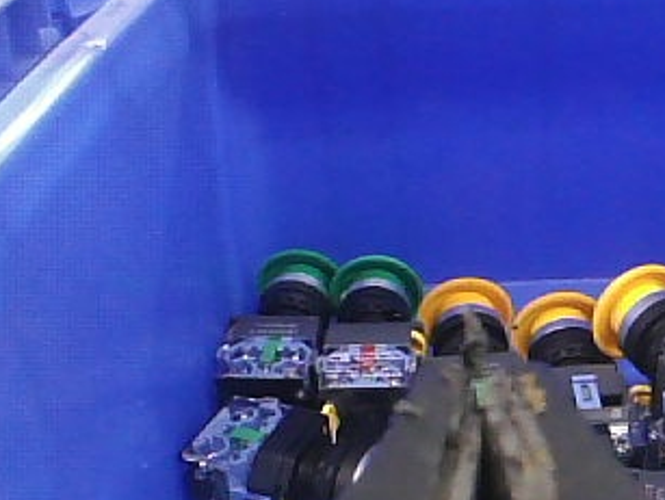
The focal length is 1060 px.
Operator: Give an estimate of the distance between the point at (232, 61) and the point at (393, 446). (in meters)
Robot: 0.336 m
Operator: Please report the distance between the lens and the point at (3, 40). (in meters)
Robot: 0.381 m
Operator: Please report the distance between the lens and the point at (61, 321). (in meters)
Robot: 0.284 m
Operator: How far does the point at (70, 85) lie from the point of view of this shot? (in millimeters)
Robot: 299 mm
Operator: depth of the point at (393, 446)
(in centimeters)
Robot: 10.7 cm
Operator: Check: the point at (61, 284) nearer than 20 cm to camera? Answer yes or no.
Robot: no
